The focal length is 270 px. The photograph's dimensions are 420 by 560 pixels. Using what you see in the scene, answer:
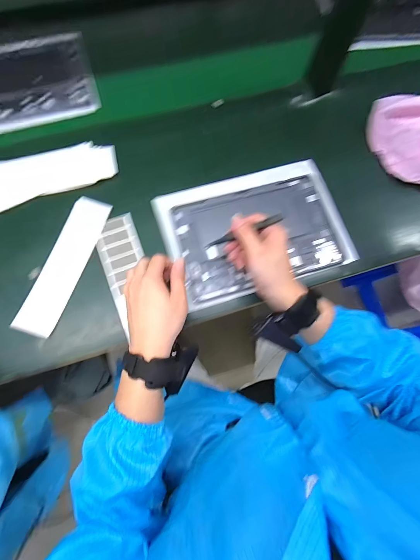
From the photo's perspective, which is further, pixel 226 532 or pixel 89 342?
pixel 89 342

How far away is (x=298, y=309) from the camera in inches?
14.18

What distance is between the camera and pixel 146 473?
11.38 inches

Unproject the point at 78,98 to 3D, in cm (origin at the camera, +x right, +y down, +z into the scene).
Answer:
(-24.9, -34.5, 51.2)

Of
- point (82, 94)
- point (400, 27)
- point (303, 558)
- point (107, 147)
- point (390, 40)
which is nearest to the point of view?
point (303, 558)

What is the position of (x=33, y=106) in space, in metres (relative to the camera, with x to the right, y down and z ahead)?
(-0.327, -0.321, 0.500)

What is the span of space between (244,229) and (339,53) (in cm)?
39.2

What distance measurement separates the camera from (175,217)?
44.7 cm

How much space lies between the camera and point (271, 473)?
0.23 meters

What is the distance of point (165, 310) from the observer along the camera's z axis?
323mm

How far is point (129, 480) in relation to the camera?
0.913 ft

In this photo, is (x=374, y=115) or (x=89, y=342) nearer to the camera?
(x=89, y=342)

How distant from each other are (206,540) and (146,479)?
104 mm

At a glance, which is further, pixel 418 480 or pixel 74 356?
pixel 74 356

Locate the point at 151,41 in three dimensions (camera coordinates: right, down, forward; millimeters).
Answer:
(-154, -622, 706)

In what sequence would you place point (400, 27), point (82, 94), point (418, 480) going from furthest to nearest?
point (400, 27) > point (82, 94) > point (418, 480)

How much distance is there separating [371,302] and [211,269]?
2.891 feet

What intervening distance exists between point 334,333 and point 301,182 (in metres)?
0.27

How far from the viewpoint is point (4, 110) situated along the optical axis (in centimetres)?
49.5

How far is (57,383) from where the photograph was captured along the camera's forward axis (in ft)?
2.04

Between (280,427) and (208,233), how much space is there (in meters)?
0.30

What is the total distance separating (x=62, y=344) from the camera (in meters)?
0.40

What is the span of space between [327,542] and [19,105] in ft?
2.38
